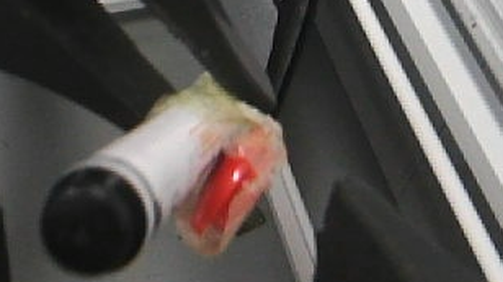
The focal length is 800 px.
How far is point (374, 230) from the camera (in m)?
0.095
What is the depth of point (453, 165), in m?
0.402
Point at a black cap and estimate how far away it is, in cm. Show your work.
Location: (92, 224)
Edge pixels: (41, 220), (147, 220)
Apparent span = 147 - 41 = 106 px
Real span: about 1.5 cm
Depth = focal length * real span / apparent span = 800 * 1.5 / 106 = 11.3 cm
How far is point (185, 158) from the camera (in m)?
0.140
